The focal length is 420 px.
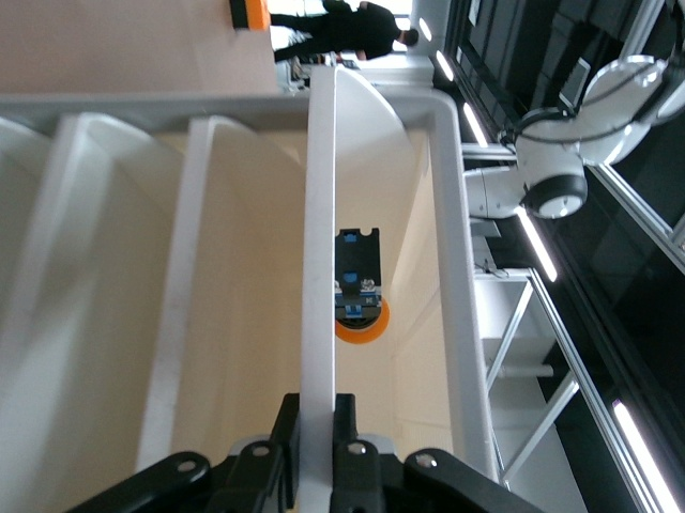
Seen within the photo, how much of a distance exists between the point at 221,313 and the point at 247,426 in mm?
77

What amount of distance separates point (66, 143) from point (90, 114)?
0.022 meters

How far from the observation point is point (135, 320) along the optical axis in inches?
9.57

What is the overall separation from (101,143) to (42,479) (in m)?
0.171

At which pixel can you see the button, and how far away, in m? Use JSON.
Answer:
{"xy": [362, 305], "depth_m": 0.246}

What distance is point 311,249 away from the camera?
0.528 feet

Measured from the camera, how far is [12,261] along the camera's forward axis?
21.0cm

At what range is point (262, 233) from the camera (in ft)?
0.984

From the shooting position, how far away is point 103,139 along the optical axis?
0.231 m

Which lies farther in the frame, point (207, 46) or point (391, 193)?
point (207, 46)

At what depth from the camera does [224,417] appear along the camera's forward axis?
0.711 ft

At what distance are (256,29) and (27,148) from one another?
770 millimetres

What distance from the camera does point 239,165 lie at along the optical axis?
24.6 cm

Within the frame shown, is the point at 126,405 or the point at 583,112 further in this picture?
the point at 583,112

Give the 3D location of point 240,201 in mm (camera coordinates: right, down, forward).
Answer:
(-67, -38, 261)

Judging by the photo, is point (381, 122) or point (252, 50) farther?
point (252, 50)

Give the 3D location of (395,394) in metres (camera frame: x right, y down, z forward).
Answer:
(0.042, 0.114, 0.352)

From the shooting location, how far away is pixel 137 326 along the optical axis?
0.244 metres
